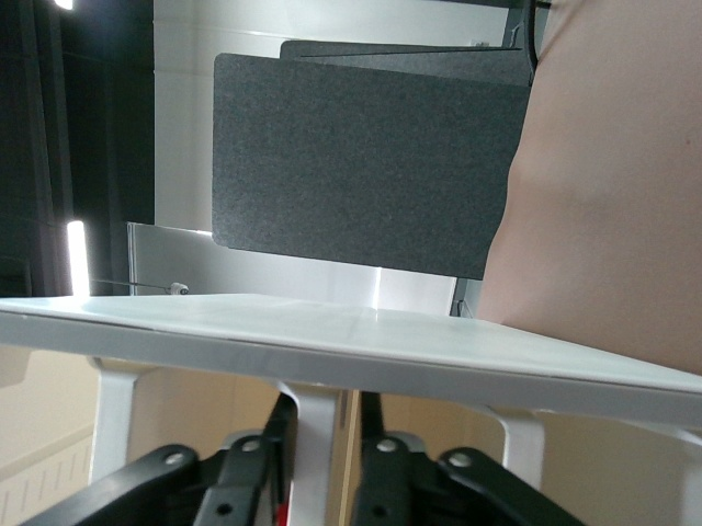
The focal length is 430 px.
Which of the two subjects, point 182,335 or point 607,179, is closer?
point 182,335

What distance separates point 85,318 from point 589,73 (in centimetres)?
37.9

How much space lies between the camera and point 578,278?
308 millimetres

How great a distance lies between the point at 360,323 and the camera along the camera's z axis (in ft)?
0.790

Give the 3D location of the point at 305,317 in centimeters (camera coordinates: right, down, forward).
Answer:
(-2.8, 2.8, 24.1)

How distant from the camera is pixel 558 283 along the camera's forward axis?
33.8 cm

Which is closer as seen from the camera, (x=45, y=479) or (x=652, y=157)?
(x=45, y=479)

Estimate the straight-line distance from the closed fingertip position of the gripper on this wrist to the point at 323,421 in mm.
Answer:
33

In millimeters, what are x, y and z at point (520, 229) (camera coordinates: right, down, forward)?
(176, -40, 449)

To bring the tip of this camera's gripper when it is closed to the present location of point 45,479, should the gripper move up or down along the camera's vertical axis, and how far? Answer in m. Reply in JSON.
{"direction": "down", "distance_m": 0.037}

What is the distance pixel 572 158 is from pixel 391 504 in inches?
13.40

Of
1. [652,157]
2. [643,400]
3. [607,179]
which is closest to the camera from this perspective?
[643,400]

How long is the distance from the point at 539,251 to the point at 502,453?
0.955 ft

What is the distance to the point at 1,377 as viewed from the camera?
0.163 m

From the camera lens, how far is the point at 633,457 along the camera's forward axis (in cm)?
16.6

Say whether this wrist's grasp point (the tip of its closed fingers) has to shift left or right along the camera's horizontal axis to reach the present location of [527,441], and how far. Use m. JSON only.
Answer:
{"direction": "right", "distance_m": 0.064}

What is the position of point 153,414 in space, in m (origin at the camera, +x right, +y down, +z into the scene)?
(-0.071, 0.052, 0.149)

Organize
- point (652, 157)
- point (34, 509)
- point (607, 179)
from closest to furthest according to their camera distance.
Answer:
point (34, 509) → point (652, 157) → point (607, 179)

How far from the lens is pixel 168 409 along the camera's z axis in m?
0.160

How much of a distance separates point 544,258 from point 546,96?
17.3cm

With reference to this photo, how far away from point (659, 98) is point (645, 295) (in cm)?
11.4

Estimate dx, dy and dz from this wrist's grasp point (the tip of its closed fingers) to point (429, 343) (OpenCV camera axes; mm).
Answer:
(40, -32, 5)

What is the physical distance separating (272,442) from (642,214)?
23.8 cm

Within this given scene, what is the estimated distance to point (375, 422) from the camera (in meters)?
0.136

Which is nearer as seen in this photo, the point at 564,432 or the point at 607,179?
the point at 564,432

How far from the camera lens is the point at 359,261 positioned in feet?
8.928

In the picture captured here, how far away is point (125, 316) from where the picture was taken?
144 mm
